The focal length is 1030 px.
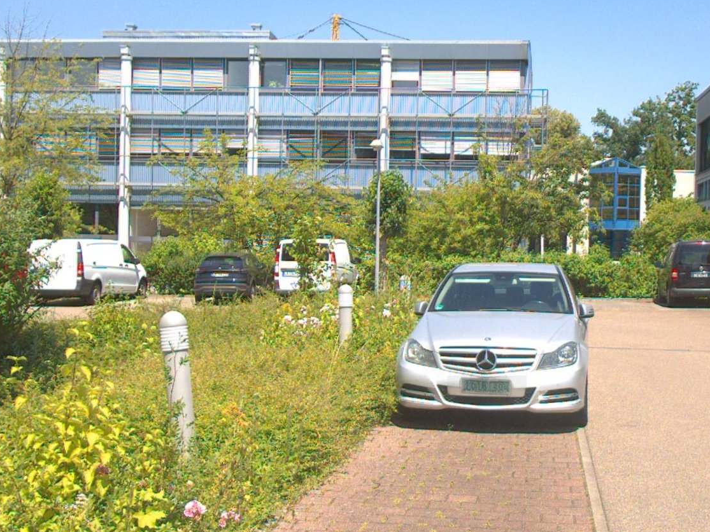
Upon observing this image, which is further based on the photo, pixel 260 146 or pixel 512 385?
pixel 260 146

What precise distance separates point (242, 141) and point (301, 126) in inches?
111

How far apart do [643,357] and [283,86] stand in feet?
130

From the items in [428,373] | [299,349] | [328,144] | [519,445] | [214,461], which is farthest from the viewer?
[328,144]

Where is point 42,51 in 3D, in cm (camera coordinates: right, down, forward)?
(-1437, -944, 4856)

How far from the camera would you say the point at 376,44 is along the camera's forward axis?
1798 inches

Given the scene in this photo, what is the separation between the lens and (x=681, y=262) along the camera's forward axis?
2878 cm

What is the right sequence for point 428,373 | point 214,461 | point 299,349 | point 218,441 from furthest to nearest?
point 299,349, point 428,373, point 218,441, point 214,461

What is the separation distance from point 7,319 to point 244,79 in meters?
34.4

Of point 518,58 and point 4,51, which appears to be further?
point 518,58

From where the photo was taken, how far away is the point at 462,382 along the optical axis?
9008 mm

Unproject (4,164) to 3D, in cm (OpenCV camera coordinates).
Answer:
(-1301, -361, 3931)

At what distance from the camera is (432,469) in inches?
301

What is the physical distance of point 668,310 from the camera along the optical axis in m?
27.2

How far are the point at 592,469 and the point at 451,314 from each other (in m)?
3.04

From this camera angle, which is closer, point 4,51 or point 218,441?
point 218,441

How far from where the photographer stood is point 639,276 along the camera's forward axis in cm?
3317

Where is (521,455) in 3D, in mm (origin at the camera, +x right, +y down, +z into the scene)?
(1295, 1410, 7975)

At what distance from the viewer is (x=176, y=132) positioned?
47916 millimetres

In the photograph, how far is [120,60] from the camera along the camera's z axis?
158ft

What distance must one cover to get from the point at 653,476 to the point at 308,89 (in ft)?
130

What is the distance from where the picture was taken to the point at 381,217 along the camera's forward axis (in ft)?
102

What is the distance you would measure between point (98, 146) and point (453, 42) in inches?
672
